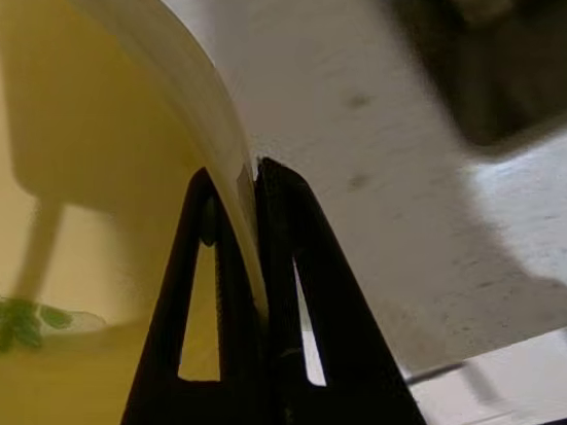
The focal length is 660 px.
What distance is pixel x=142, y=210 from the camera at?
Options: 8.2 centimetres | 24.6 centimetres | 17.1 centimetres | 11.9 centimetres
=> 17.1 centimetres
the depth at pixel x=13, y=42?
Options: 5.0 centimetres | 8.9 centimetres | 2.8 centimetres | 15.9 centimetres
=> 15.9 centimetres
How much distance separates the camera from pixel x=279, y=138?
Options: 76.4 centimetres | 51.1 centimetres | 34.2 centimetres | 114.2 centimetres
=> 34.2 centimetres
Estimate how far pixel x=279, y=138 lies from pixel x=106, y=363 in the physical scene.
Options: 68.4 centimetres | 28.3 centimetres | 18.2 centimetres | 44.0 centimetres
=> 18.2 centimetres
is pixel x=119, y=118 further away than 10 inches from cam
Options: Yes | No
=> No
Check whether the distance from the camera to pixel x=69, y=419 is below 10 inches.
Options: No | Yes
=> Yes
